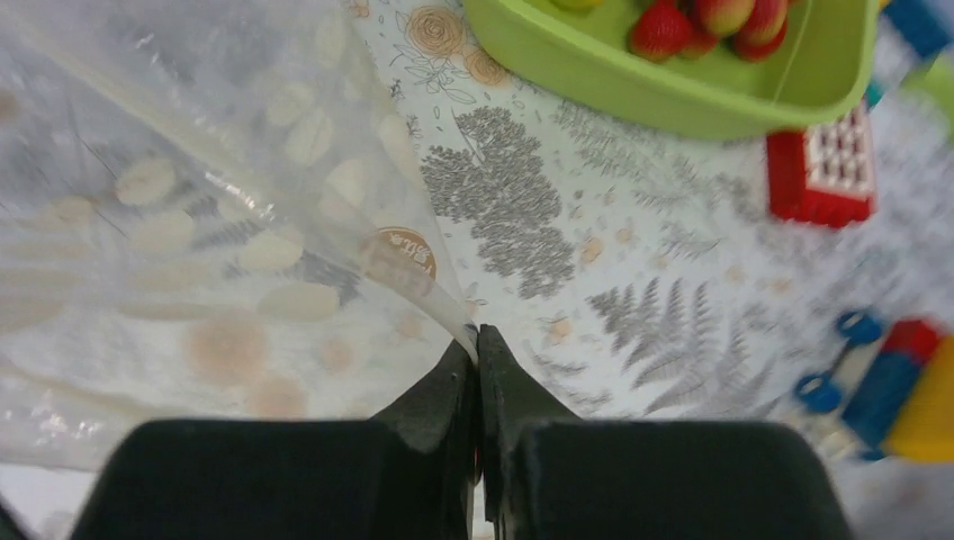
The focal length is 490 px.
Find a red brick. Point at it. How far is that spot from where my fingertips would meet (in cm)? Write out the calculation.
Where the fingertips would meet: at (479, 335), depth: about 14.9 cm
Red brick: at (820, 162), depth: about 34.2 cm
Forward = object depth - fingertip depth = 34.2 - 14.9 = 19.3 cm
Right of the fingertips: about 24.2 cm
Down from the fingertips: about -9.9 cm
Straight-line distance = sqrt(forward^2 + right^2 + down^2) = sqrt(19.3^2 + 24.2^2 + (-9.9)^2) = 32.5 cm
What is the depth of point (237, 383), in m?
0.26
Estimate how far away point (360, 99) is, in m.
0.30
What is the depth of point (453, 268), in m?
0.30
